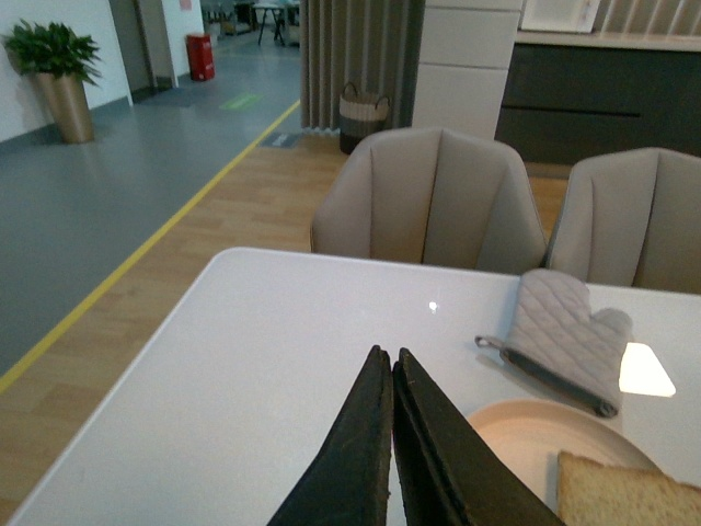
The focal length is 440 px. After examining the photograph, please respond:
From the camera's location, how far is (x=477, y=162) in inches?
32.32

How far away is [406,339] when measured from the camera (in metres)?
0.622

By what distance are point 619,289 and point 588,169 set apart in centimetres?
22.2

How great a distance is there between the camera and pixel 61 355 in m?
1.487

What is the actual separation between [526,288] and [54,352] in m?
1.552

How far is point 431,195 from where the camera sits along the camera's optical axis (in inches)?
33.91

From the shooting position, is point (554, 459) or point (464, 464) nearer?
point (464, 464)

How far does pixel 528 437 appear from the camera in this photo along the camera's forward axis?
1.540 ft

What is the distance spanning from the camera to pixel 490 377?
21.88 inches

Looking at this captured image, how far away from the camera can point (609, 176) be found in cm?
78.1

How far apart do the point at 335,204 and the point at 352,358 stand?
1.144 feet

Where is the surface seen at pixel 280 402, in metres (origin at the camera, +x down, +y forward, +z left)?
(0.159, 0.522, 0.083)

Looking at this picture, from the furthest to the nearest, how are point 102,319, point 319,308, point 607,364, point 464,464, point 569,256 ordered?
point 102,319, point 569,256, point 319,308, point 607,364, point 464,464

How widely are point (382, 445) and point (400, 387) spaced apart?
0.056 feet

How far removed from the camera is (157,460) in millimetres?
454

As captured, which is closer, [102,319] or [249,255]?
[249,255]

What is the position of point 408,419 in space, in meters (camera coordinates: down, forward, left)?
(0.027, 0.079, -0.011)

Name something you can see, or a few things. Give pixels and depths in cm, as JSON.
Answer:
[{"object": "plate", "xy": [526, 433], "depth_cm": 47.4}]
